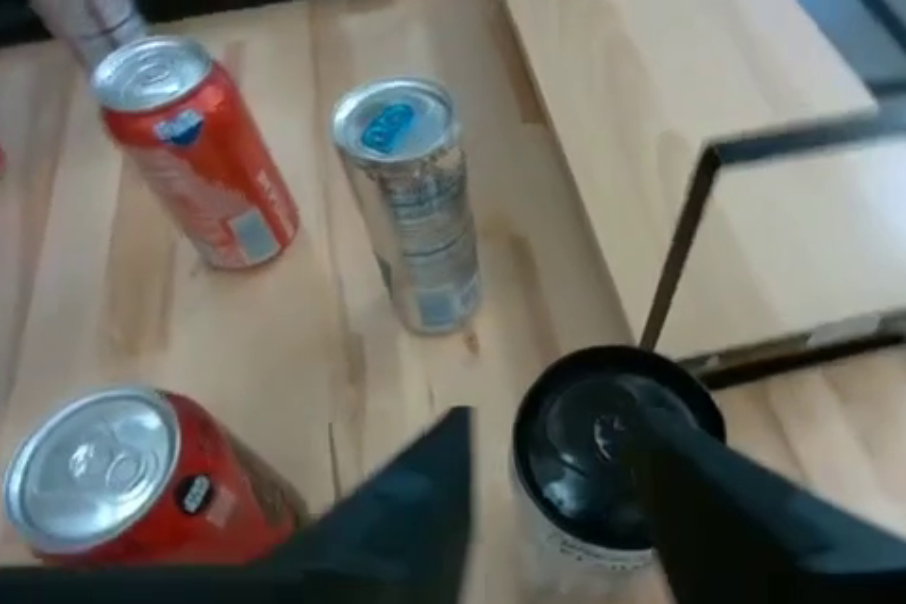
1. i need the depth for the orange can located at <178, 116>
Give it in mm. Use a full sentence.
Relative to the camera, the orange can located at <178, 116> sits at a depth of 282 millimetres.
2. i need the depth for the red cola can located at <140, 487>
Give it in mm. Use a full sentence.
Relative to the camera, the red cola can located at <140, 487> sits at a depth of 187 millimetres.
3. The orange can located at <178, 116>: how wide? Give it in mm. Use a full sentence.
To fit around the orange can located at <178, 116>, the fingers should spread 61 millimetres.
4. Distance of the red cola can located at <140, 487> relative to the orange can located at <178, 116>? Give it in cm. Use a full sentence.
The segment joining the orange can located at <178, 116> and the red cola can located at <140, 487> has a length of 18.0 centimetres.
